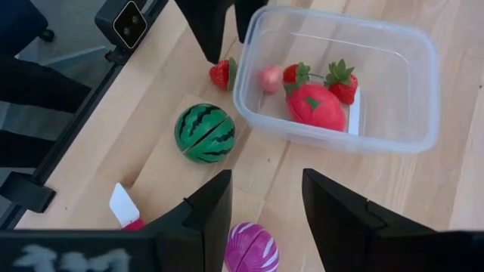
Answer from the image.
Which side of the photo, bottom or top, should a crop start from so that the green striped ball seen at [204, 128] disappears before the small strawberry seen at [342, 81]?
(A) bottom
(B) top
(A) bottom
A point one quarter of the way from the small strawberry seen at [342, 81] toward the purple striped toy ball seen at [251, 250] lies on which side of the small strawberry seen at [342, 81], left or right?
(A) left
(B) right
(A) left
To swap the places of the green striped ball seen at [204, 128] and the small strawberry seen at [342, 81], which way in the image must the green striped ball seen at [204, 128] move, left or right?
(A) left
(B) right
(B) right
